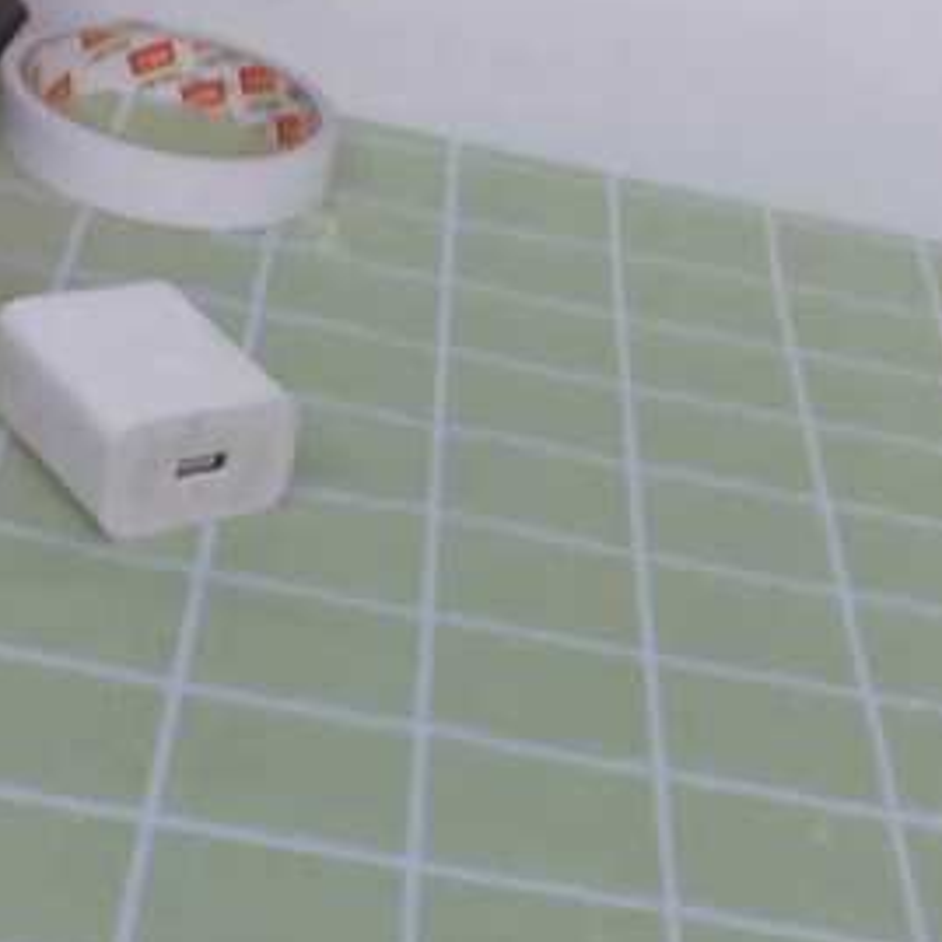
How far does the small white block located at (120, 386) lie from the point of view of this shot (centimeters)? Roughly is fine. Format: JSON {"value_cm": 44}
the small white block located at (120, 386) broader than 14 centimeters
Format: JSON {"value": false}
